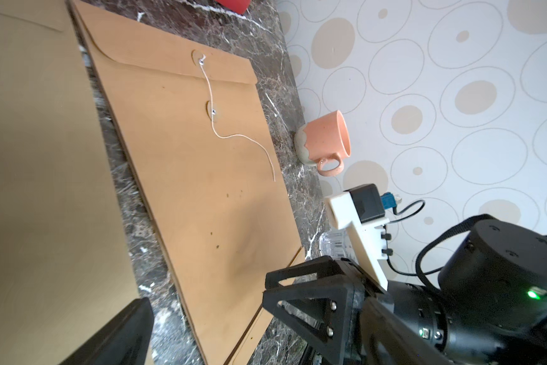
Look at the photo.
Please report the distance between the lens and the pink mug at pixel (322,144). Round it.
41 centimeters

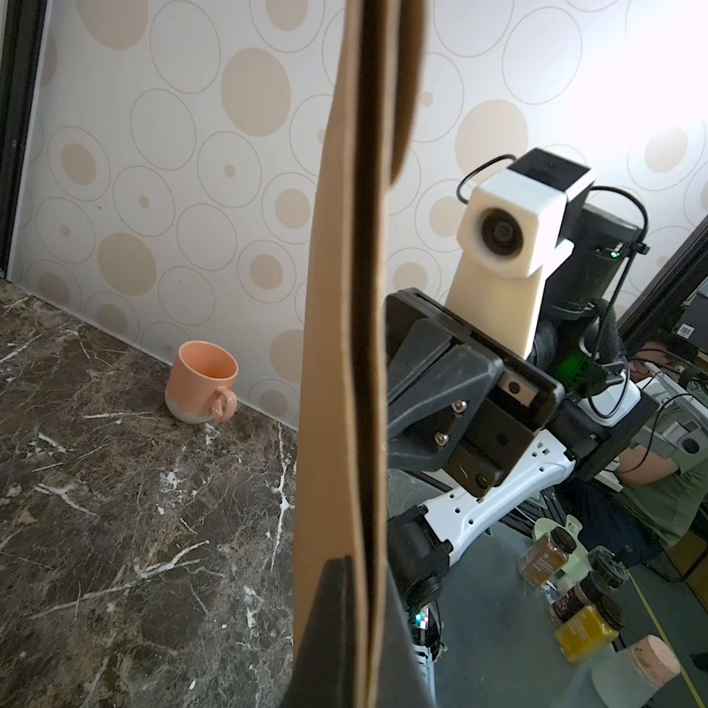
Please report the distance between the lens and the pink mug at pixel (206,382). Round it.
57 centimeters

